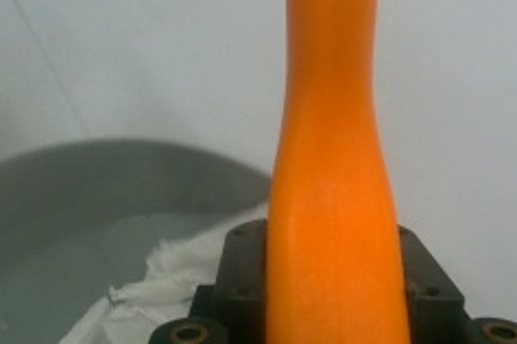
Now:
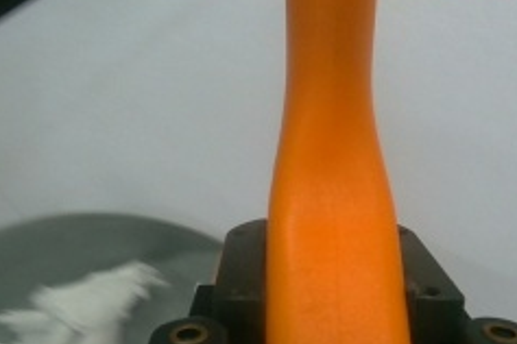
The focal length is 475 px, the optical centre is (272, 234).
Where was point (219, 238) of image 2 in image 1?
hidden
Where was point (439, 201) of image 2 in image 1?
out of view
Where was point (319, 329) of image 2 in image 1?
moved
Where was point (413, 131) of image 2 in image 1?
out of view
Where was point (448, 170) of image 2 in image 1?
out of view
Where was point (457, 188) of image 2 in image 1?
out of view
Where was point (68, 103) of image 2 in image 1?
[152, 18]
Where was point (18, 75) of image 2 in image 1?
out of view
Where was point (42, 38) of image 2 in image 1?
out of view
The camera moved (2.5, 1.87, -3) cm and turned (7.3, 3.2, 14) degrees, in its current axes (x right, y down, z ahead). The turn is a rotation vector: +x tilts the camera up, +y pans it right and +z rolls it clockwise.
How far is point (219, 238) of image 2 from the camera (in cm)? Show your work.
Match in image 1: hidden, so can't triangulate
Depth by eye ≈ 23.1 cm
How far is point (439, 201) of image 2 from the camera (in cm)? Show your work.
Match in image 1: out of view, so can't triangulate
Depth by eye ≈ 21.6 cm
